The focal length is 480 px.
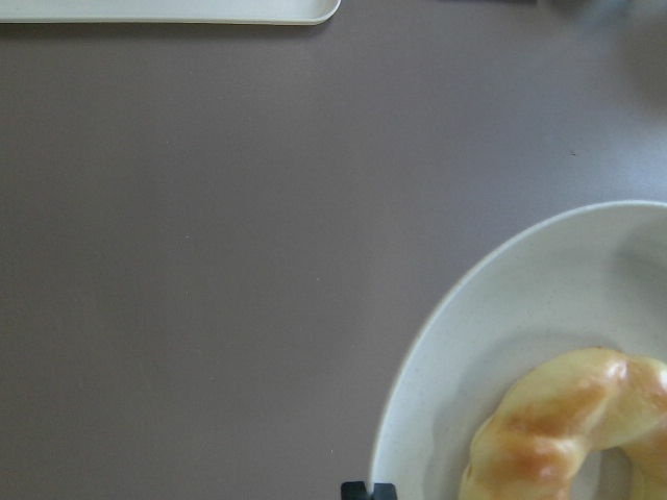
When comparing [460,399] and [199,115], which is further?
[199,115]

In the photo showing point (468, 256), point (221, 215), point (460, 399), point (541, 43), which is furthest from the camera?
point (541, 43)

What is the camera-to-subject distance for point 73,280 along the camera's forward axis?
1.137 ft

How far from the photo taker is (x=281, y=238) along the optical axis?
397 mm

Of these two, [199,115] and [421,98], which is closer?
[199,115]

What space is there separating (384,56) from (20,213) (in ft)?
1.063

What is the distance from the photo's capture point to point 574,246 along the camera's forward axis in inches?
7.27

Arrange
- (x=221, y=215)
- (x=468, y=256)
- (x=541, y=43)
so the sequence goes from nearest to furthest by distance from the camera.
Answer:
(x=221, y=215), (x=468, y=256), (x=541, y=43)

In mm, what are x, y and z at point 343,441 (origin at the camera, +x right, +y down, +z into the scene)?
(8, 153, 393)

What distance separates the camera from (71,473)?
0.333 meters

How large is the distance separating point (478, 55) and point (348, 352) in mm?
315

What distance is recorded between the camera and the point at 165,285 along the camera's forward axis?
365mm

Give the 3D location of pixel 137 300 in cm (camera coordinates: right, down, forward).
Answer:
(-14.5, 3.5, 35.8)

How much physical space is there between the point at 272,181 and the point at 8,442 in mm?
262

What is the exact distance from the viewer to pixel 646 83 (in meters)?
0.545

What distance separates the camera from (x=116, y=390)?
34.7 centimetres

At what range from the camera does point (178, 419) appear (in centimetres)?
35.7

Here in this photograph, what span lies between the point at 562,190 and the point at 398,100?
194mm

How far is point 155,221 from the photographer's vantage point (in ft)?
1.209

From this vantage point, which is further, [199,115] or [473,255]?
[473,255]

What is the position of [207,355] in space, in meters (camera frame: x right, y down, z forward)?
(-0.096, 0.078, 0.369)

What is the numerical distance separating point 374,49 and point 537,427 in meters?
0.373

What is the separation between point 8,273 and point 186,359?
135 mm
